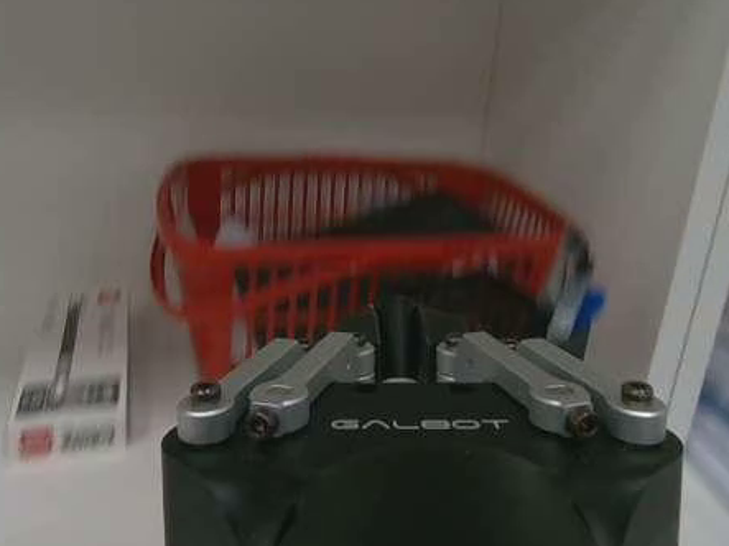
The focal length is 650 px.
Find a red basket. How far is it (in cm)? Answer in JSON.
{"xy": [305, 282], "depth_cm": 32.2}
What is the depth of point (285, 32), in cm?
46.7
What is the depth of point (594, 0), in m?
0.390
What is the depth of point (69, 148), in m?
0.452
